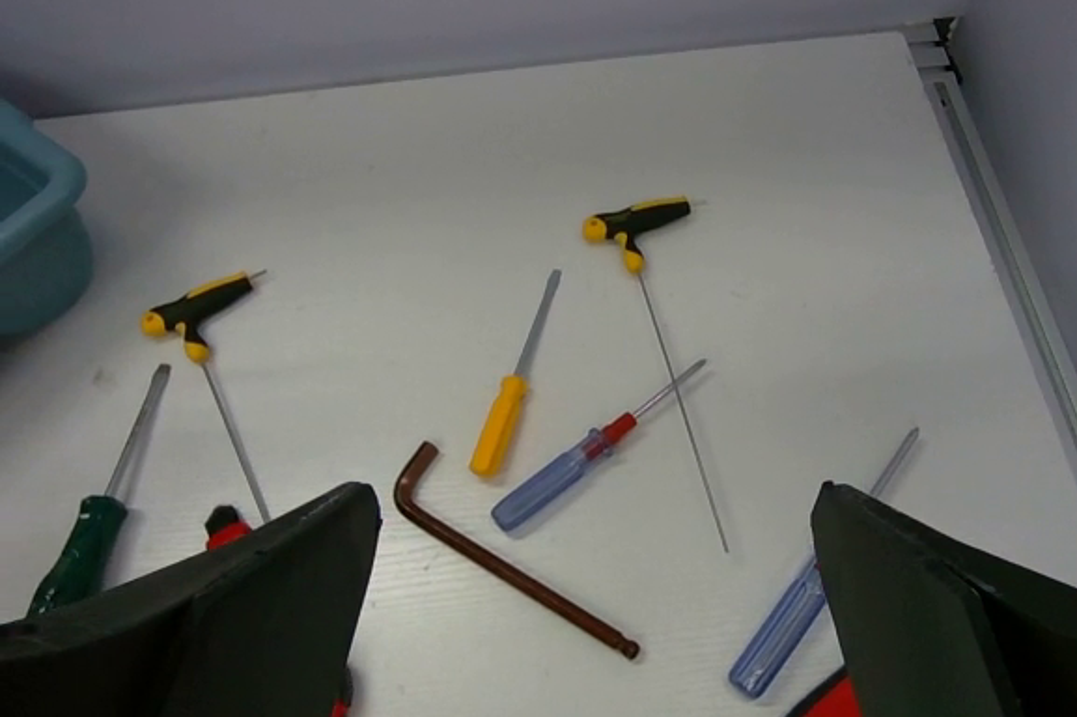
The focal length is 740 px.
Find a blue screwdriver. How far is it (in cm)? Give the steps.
Pixel: (570, 465)
Edges: (497, 523), (706, 361)
Span in the image = sqrt((706 - 497)^2 + (523 - 361)^2) = 264 px
Physical span ≈ 16.2 cm
Depth = focal length * physical span / span in the image = 740 * 16.2 / 264 = 45.4 cm
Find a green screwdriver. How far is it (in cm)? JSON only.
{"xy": [77, 576], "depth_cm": 41.2}
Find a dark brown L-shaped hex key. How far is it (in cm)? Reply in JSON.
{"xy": [404, 492], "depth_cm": 43.9}
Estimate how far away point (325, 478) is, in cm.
45.3
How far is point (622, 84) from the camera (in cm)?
58.3
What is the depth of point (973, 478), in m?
0.428
